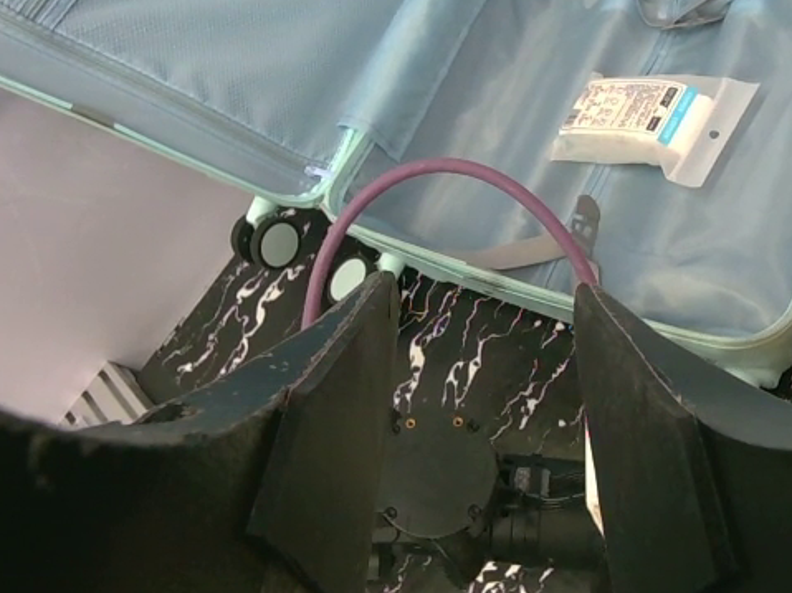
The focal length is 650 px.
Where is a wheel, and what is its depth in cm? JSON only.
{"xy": [275, 240], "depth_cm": 65.1}
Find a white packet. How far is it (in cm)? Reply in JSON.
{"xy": [668, 123], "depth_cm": 53.3}
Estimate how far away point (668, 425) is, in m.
0.072
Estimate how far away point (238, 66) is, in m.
0.584
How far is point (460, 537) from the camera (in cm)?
31.8
